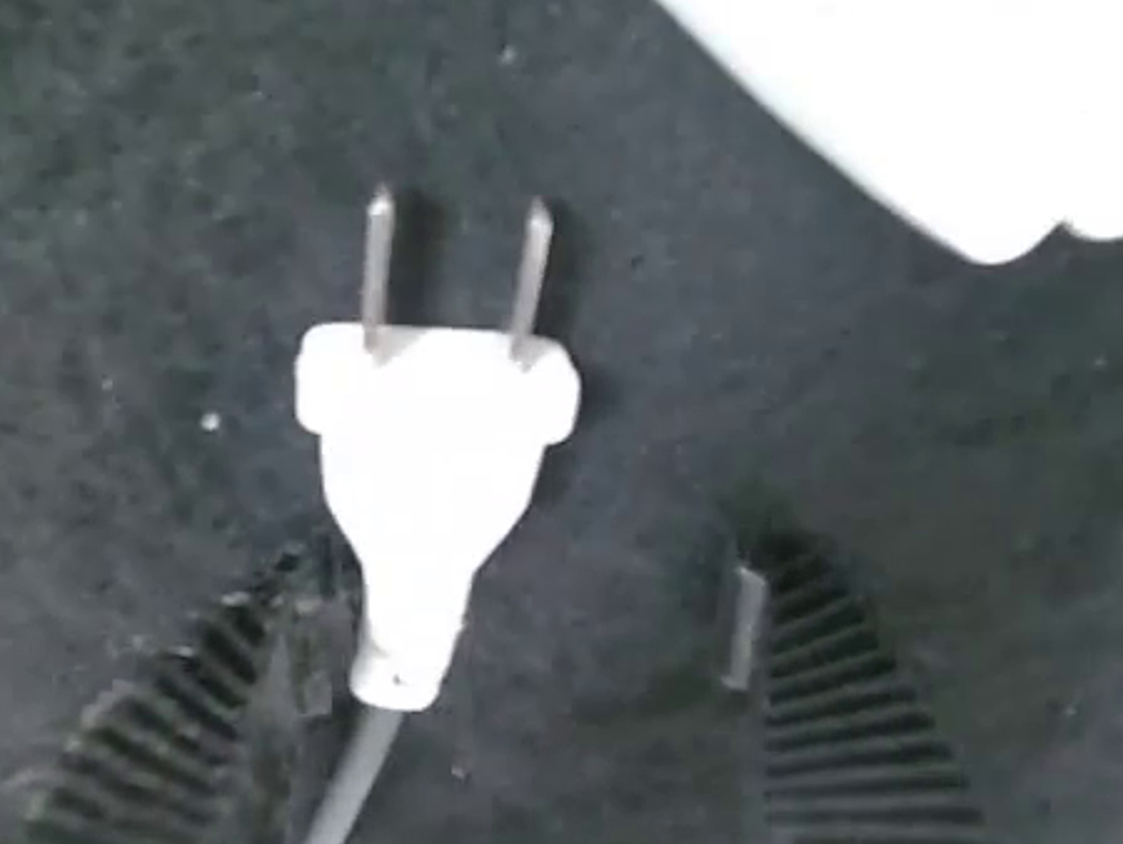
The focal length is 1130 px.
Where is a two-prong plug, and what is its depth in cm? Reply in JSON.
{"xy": [432, 448], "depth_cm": 10.2}
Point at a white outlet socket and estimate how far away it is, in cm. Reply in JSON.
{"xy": [902, 11], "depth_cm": 7.6}
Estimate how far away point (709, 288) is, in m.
0.103
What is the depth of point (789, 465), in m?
0.111
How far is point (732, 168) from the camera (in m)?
0.098
